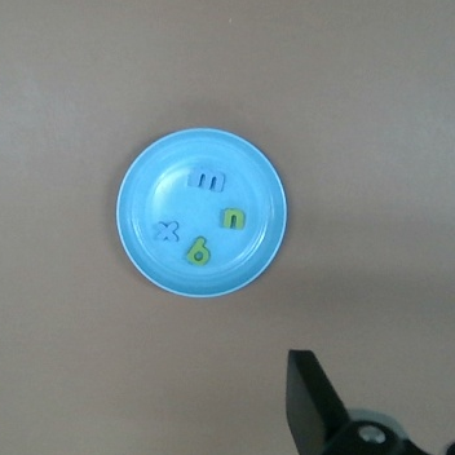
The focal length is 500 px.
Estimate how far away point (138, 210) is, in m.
0.608
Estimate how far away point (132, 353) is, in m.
0.624
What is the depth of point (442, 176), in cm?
61.4
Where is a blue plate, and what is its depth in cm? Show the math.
Pixel: (202, 206)
Endpoints: (142, 153), (261, 272)
Size in pixels = √((261 − 142)² + (272 − 153)²) = 168 px
Real size ≈ 20.0 cm
Depth = focal length × real size ÷ size in pixels = 500 × 20.0 ÷ 168 = 59.5 cm
